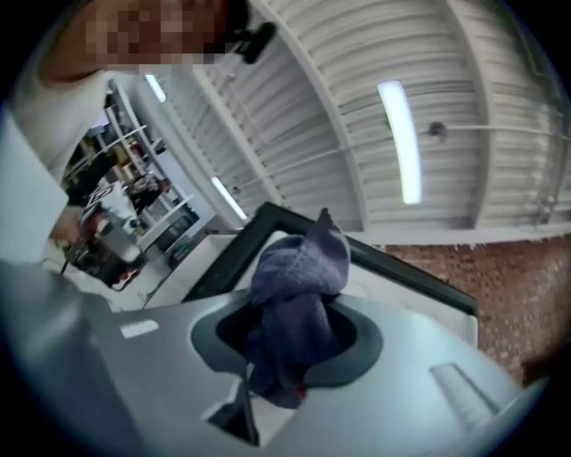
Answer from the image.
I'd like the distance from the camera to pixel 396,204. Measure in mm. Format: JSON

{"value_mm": 1466}

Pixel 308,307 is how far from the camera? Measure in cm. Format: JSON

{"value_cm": 7.2}

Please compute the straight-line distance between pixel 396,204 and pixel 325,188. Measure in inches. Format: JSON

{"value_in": 39.4}

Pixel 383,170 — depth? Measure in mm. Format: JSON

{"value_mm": 1347}

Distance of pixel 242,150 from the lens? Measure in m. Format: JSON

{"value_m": 2.009}

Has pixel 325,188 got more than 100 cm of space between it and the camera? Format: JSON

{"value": true}

